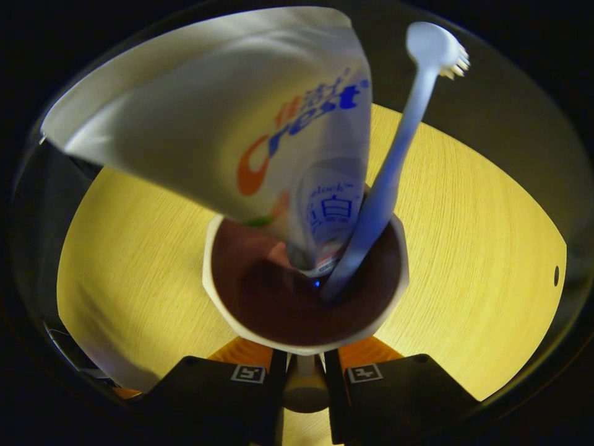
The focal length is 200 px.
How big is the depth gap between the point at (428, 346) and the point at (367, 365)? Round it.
Approximately 7 cm.
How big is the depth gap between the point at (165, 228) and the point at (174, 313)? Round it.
Approximately 3 cm.
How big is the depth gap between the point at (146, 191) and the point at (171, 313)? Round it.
Approximately 5 cm.
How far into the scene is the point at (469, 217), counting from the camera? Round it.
Approximately 17 cm.
